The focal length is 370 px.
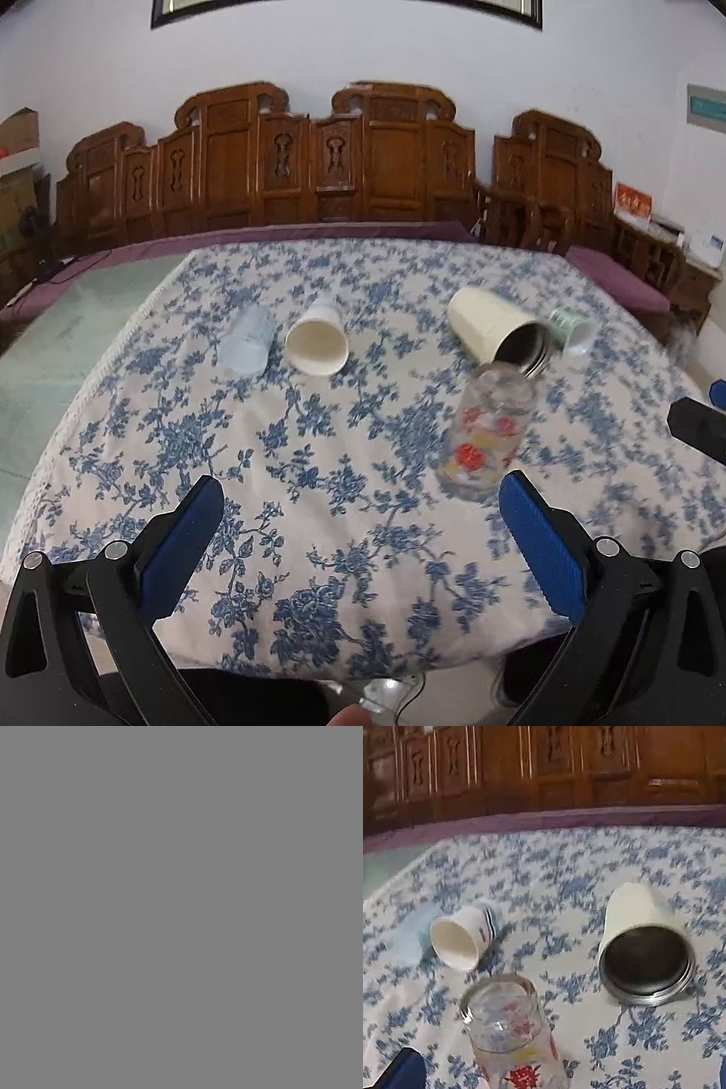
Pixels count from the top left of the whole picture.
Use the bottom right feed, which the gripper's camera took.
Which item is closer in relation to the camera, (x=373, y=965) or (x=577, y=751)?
(x=373, y=965)

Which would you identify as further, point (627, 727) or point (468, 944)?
point (627, 727)

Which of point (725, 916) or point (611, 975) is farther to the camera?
point (725, 916)

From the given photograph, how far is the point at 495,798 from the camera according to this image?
5.061 feet

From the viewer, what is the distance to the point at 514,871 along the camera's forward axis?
0.675m

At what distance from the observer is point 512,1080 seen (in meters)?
0.229

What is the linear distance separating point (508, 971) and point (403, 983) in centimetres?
14.0

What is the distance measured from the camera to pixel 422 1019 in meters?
0.371

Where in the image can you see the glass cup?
(516, 1047)

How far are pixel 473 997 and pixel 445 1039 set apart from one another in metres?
0.132

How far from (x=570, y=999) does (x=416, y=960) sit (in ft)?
0.726

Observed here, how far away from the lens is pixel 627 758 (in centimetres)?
131.7

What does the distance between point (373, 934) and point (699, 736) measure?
4.183ft

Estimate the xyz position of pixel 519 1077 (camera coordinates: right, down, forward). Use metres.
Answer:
(-0.019, 0.114, 0.228)

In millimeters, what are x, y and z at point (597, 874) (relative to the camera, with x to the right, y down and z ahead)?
(88, -55, 603)

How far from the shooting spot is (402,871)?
2.632 feet

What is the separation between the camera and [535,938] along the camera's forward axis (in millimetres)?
471

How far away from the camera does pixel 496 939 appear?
484 mm
